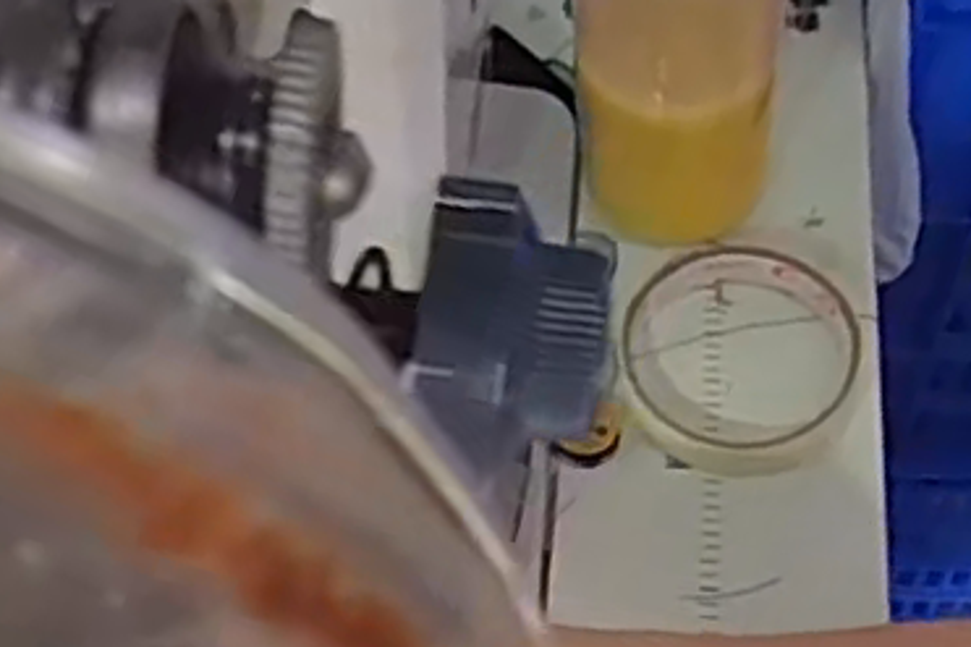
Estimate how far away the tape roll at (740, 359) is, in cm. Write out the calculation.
Opposite edges: (619, 354), (862, 354)
True size ≈ 8.5 cm
Apparent size = 862 − 619 = 243 px
Focal length ≈ 1490 px
Distance from the camera = focal length × true size ÷ apparent size = 1490 × 8.5 ÷ 243 = 52.1 cm
